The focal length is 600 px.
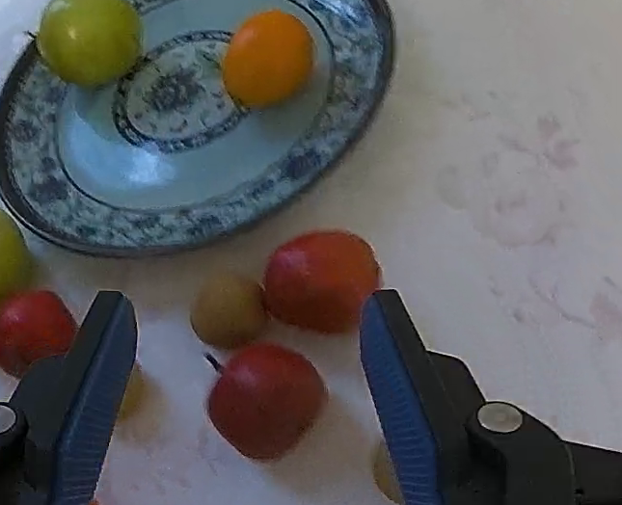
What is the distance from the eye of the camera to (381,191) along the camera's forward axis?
0.663 ft

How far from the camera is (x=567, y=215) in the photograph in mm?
184

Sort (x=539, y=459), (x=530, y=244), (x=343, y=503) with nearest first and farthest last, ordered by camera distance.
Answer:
1. (x=539, y=459)
2. (x=343, y=503)
3. (x=530, y=244)

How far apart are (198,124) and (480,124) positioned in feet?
0.35

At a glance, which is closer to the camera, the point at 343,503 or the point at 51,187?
the point at 343,503

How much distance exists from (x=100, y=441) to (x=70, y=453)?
0.50 inches

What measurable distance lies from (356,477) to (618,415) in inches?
3.03

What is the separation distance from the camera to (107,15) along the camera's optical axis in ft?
0.73

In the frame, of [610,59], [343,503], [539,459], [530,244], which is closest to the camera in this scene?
[539,459]

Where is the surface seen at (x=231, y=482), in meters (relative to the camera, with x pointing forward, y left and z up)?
(0.166, 0.022, -0.069)

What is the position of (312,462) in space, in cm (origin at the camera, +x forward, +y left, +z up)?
(16.5, -0.2, -6.1)

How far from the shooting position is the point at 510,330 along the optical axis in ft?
0.56

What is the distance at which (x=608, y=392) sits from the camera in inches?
6.15

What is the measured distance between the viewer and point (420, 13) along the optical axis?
0.24 m

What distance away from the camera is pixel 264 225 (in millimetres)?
204

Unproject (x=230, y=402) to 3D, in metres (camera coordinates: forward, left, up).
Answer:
(0.153, 0.020, -0.040)

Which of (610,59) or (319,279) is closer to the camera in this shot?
(319,279)

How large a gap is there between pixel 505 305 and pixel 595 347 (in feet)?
0.10

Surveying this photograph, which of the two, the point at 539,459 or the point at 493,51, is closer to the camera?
the point at 539,459

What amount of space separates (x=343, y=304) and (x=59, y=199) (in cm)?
12.1

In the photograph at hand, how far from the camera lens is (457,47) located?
225 millimetres

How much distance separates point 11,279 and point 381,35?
16.2 centimetres

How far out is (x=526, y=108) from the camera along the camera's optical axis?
0.673 feet
